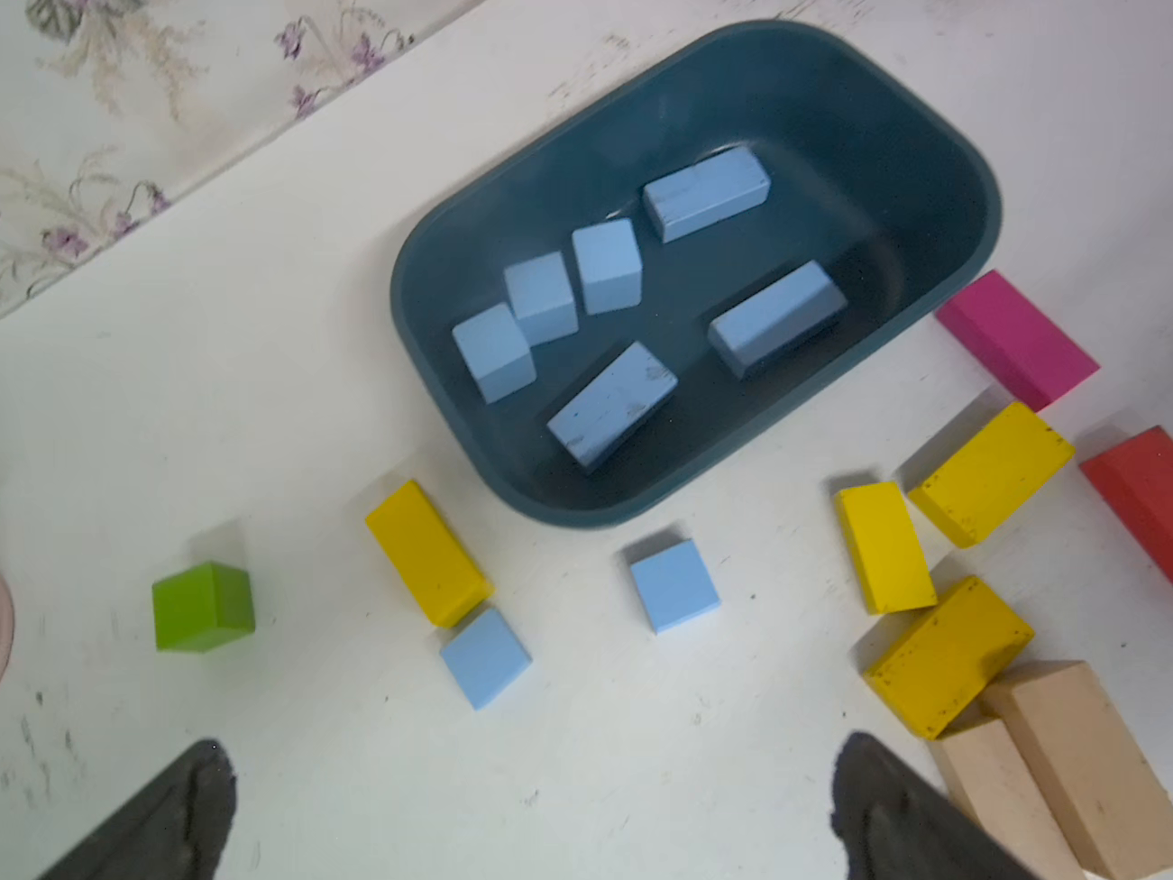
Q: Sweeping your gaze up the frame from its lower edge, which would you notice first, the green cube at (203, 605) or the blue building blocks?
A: The green cube.
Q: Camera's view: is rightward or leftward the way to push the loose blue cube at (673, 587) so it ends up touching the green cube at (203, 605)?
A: Leftward.
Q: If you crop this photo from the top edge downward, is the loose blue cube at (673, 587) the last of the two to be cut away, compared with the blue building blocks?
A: Yes.
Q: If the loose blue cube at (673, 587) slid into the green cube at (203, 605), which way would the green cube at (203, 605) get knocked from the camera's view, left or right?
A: Left.
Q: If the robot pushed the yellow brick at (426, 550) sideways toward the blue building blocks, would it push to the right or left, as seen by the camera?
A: Right.
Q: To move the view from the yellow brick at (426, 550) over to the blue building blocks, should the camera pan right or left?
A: Right.
